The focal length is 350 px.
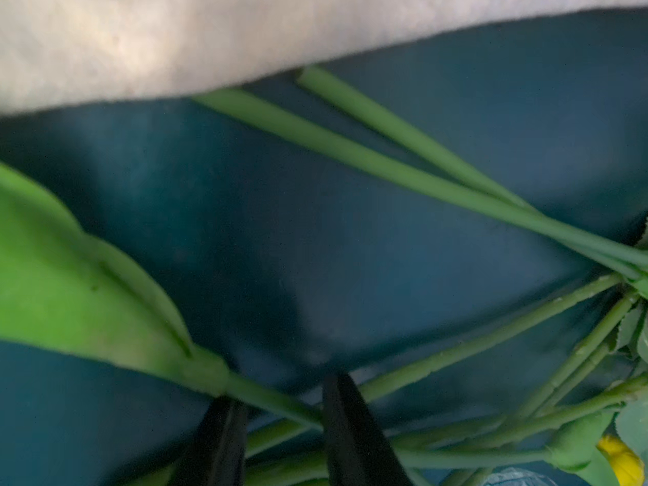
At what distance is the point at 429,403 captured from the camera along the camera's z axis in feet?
0.517

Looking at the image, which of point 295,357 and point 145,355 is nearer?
point 145,355

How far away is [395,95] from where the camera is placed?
0.083m

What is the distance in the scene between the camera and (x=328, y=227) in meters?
0.090

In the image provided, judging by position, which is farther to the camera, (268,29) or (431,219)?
(431,219)

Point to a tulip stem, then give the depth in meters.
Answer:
(265, 399), 0.095 meters

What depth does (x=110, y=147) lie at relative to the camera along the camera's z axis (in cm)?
5.6

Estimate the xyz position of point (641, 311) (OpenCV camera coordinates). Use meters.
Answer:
(0.153, 0.030, 0.195)

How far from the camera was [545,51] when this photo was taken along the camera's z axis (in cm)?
10.3

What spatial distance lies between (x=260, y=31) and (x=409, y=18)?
0.111ft

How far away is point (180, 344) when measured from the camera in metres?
0.075

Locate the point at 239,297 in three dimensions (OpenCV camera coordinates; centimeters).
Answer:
(-2.1, 1.2, 8.5)

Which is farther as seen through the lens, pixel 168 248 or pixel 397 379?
pixel 397 379

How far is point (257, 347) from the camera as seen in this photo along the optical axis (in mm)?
96

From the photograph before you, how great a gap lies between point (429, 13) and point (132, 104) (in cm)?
6.4

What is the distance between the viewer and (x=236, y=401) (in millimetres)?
89

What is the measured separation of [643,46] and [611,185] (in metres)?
0.052

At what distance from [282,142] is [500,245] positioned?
9.6 centimetres
